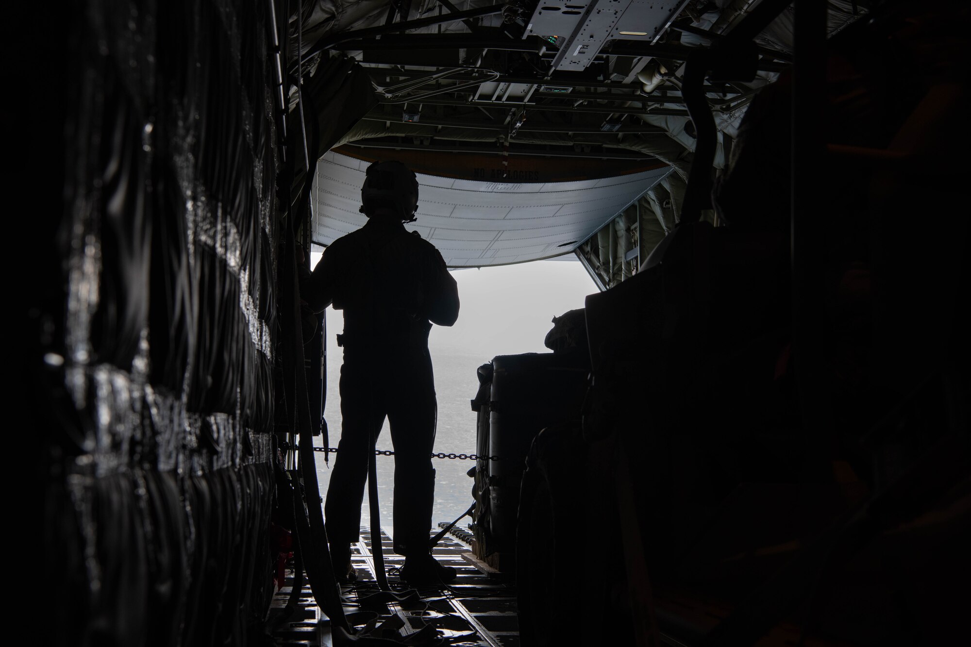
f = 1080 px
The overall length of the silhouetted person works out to 1.90 m.
